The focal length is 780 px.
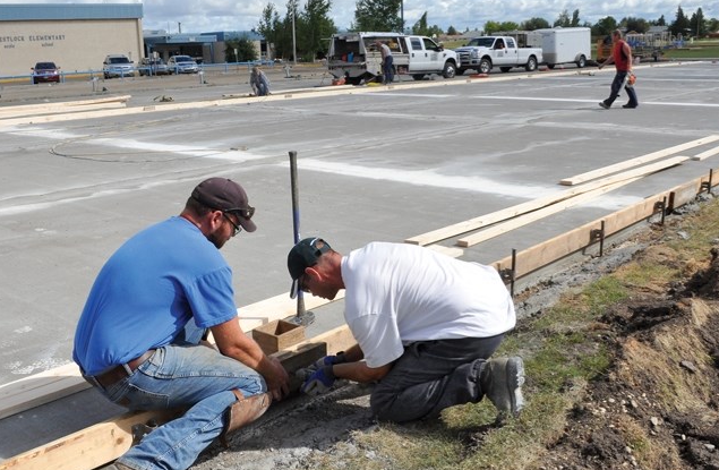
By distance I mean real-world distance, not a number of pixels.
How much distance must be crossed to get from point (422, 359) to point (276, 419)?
3.13 feet

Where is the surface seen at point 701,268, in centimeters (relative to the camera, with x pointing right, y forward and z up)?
(293, 677, -29)

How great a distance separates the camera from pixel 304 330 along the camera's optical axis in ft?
16.4

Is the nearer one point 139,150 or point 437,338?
point 437,338

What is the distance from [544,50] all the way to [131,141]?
33374 millimetres

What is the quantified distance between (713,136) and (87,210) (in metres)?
11.1

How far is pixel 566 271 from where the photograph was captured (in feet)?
23.8

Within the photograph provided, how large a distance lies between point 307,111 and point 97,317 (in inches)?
701

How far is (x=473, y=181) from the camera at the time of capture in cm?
1075

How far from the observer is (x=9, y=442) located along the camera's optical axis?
161 inches

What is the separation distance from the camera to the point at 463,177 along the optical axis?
36.4ft

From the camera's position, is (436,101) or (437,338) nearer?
(437,338)

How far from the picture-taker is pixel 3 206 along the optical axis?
9.54 metres

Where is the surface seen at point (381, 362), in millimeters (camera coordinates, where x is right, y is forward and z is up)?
(107, 3885, -638)

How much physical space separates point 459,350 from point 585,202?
19.9 ft

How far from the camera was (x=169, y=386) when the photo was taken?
3693mm

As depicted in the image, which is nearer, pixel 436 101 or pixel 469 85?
pixel 436 101

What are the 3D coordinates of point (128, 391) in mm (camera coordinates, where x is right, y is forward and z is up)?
(-1105, 3692, -747)

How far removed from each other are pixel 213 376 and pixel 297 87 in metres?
31.1

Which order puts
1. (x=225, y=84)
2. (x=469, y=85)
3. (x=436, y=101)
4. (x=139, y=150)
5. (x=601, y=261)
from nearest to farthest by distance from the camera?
(x=601, y=261), (x=139, y=150), (x=436, y=101), (x=469, y=85), (x=225, y=84)

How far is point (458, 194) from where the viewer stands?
9994 mm

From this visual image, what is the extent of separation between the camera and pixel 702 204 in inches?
375

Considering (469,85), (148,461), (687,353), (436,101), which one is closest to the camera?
(148,461)
